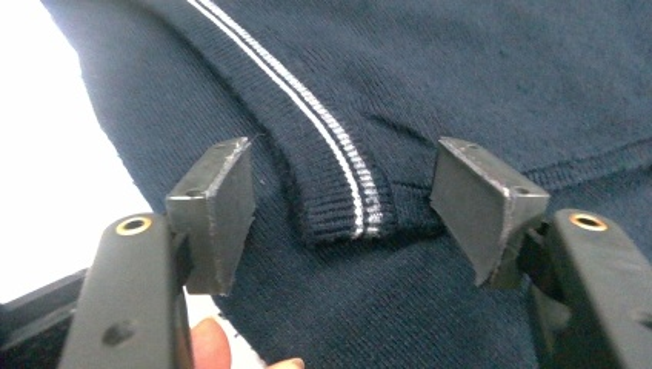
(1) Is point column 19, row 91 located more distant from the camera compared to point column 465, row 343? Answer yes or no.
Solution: yes
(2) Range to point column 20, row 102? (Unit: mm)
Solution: 140
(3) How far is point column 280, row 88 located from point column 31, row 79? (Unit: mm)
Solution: 113
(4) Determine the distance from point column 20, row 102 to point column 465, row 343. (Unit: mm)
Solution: 196
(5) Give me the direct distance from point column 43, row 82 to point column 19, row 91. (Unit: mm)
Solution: 10
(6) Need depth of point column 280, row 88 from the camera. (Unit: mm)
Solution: 127
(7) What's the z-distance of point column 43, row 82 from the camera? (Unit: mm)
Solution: 145
